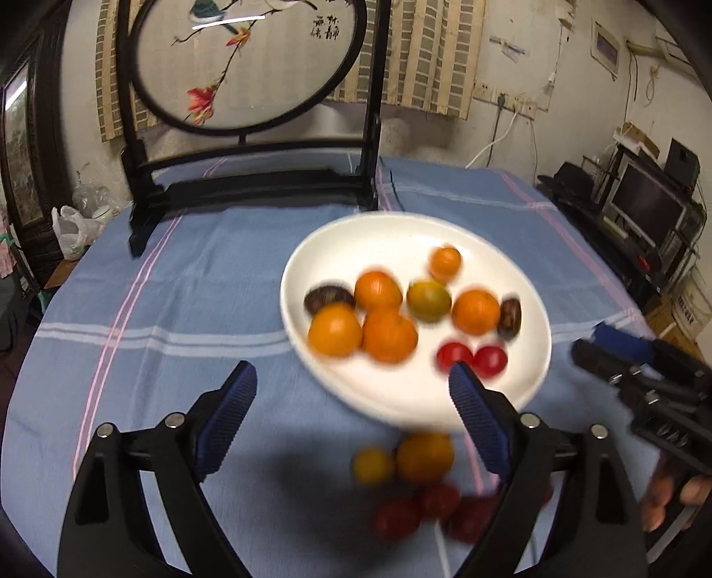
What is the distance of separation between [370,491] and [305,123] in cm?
105.5

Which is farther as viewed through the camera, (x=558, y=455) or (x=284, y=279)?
(x=284, y=279)

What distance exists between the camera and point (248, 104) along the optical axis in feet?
0.850

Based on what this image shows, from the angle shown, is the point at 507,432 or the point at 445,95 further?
the point at 445,95

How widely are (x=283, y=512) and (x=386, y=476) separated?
71 mm

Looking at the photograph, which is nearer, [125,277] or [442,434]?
[442,434]

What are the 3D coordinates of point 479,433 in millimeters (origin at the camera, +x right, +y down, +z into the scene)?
(44, 49, 79)

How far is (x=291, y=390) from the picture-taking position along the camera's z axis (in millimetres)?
191

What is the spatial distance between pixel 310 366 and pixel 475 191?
488 mm

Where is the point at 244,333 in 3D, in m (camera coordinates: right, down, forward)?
(-0.094, 0.036, 0.225)

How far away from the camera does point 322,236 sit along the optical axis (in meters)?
0.278

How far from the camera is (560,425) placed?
168 millimetres

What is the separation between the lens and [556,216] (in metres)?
0.440

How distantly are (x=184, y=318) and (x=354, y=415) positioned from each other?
0.180m

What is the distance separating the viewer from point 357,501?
13.8cm

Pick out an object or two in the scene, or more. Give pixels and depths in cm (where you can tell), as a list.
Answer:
- white plate (311,248): 26.4 cm
- black stand (249,66)
- monitor (645,208)
- green-yellow fruit (428,300): 22.2 cm

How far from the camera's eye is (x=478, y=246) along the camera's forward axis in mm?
301

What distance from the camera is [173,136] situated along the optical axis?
0.782 meters
